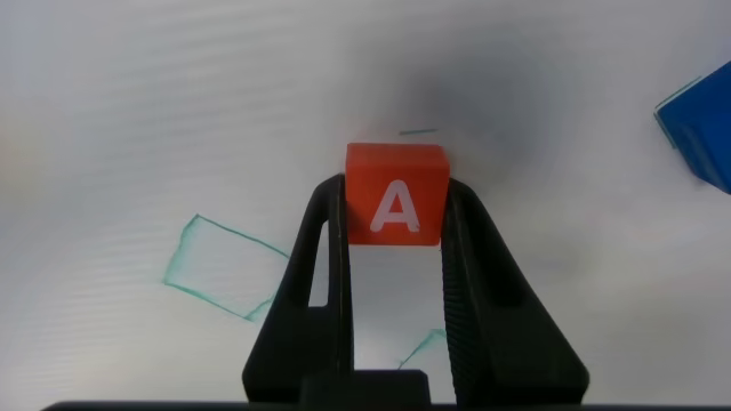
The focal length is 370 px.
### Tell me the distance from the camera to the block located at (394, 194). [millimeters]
107 millimetres

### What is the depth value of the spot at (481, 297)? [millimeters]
78 millimetres

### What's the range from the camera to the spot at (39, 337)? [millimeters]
163 millimetres

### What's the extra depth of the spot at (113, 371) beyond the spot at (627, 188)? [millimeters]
56 millimetres

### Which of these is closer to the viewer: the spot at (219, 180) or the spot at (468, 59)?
the spot at (468, 59)

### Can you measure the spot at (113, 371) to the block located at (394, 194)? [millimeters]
165 millimetres

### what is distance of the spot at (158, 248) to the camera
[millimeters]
136 millimetres

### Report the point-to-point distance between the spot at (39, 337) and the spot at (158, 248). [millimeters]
85 millimetres

